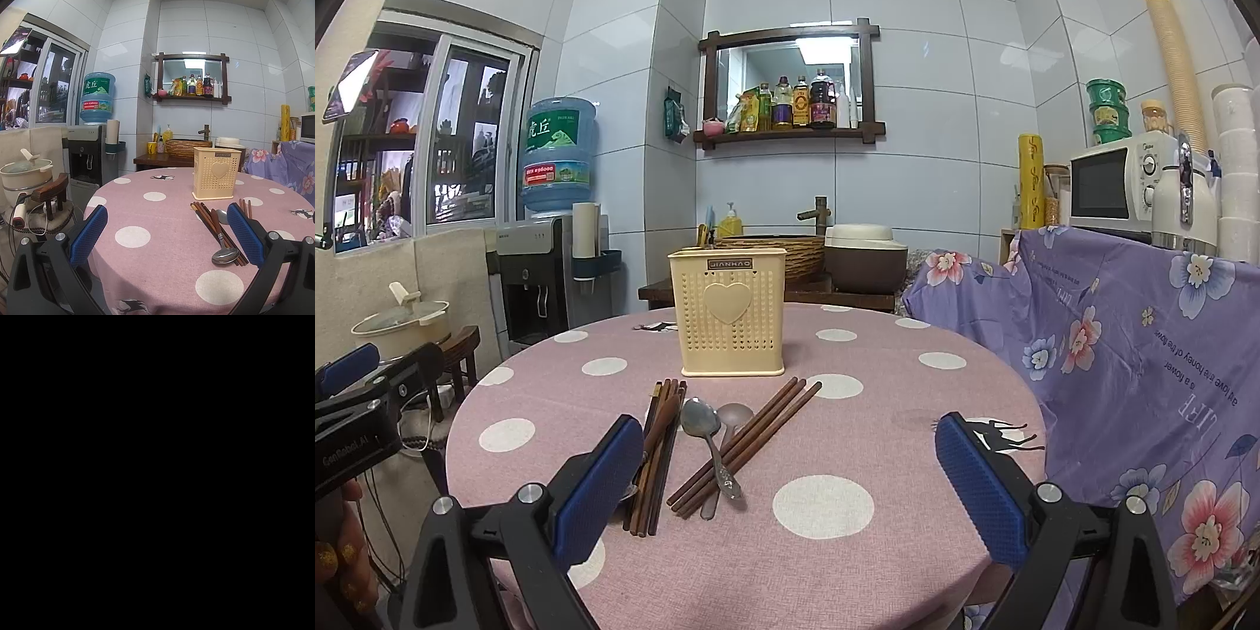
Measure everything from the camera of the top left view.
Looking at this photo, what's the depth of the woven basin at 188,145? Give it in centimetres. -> About 102.7 cm
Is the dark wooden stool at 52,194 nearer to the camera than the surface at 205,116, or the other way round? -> The dark wooden stool at 52,194
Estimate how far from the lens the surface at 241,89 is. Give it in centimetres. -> About 121.7 cm
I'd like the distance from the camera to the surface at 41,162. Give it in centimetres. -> About 57.7 cm
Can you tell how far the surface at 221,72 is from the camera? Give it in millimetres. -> About 1227 mm
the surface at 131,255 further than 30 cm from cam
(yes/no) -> No
